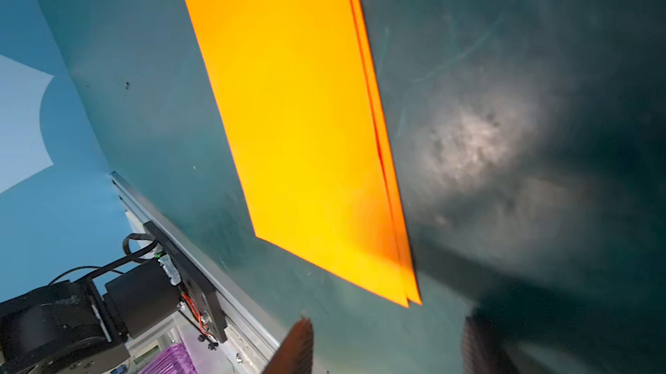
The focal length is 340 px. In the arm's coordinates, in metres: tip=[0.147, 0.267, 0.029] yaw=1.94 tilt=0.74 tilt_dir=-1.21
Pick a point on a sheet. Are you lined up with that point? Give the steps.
Sheet: at (294, 87)
Going straight down, the gripper lands at: (417, 295)
Error right in the picture ≈ -0.054 m
Error up in the picture ≈ 0.053 m
Picture right, in the arm's axes = (cos(yaw), sin(yaw)) = (cos(1.94), sin(1.94)) = (-0.361, 0.933)
Picture up, in the arm's axes = (-sin(yaw), cos(yaw)) = (-0.933, -0.361)
Move = error right × picture right + error up × picture up = -0.054 × (-0.361, 0.933) + 0.053 × (-0.933, -0.361) = (-0.030, -0.070) m
Goal = tip + move = (0.147, 0.267) + (-0.030, -0.070) = (0.117, 0.197) m
Distance to move = √((-0.030)² + (-0.070)²) = 0.076 m
Lined up (within 0.02 m)? 0.076 ≥ 0.02, so no
